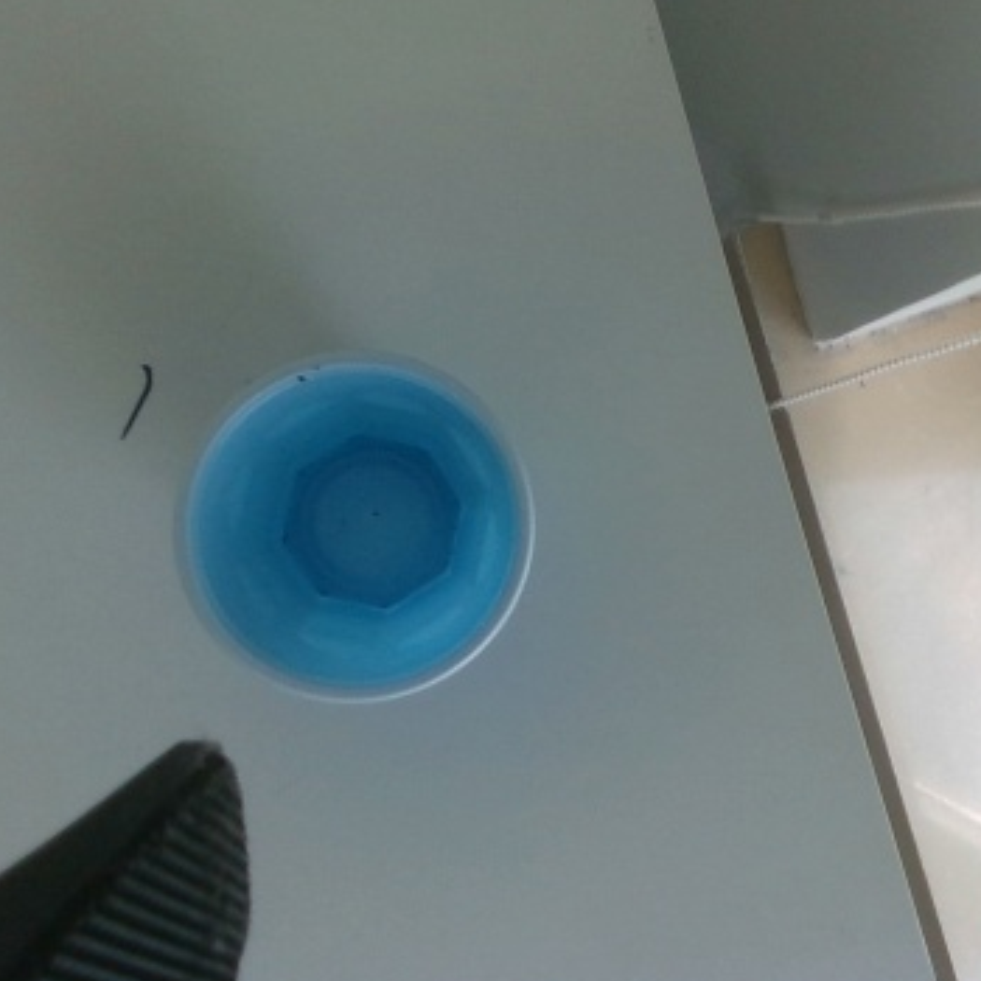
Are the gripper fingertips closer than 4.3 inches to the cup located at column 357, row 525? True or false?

False.

